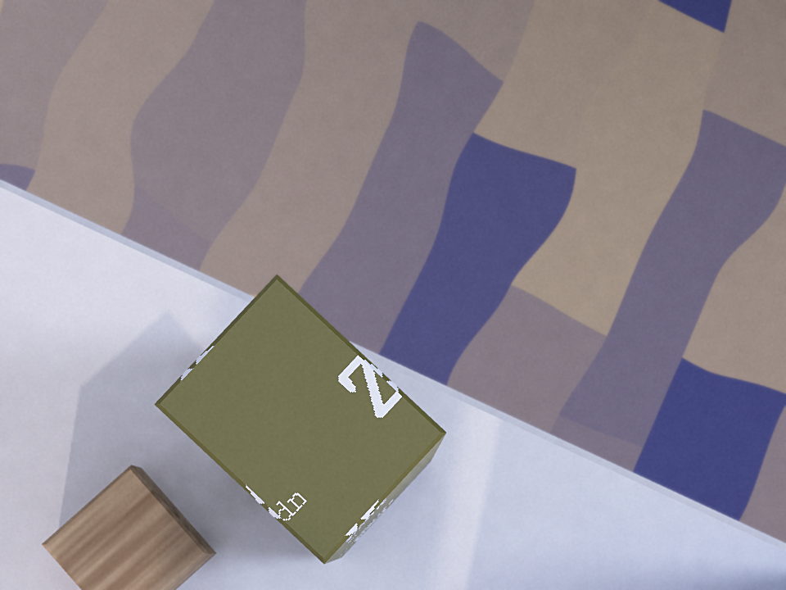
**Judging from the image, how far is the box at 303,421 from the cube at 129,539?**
16.7 centimeters

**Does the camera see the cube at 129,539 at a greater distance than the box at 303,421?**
yes

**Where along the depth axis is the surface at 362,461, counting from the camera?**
49.0 centimeters

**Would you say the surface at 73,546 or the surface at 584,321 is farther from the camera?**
the surface at 584,321

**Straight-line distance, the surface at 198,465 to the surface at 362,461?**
19.3 centimeters

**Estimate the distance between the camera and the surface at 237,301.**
68.1 centimeters

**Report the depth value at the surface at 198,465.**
67.7 centimeters

